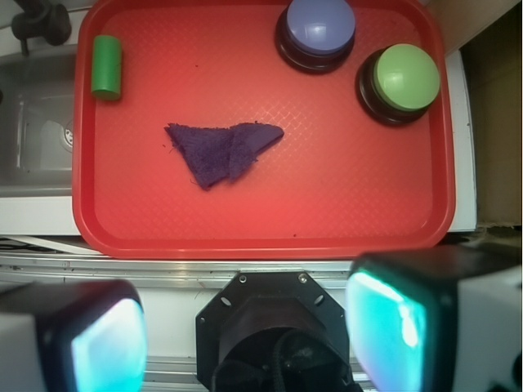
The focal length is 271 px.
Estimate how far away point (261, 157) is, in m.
0.31
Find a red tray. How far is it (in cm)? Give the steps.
Location: (262, 221)
Endpoints: (74, 130), (451, 130)
Span in pixels = 451 - 74 = 377 px
True span ≈ 44.1 cm
Depth = focal length × true span / span in pixels = 271 × 44.1 / 377 = 31.7 cm
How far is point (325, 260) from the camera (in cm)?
30.4
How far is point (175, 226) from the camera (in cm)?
30.8
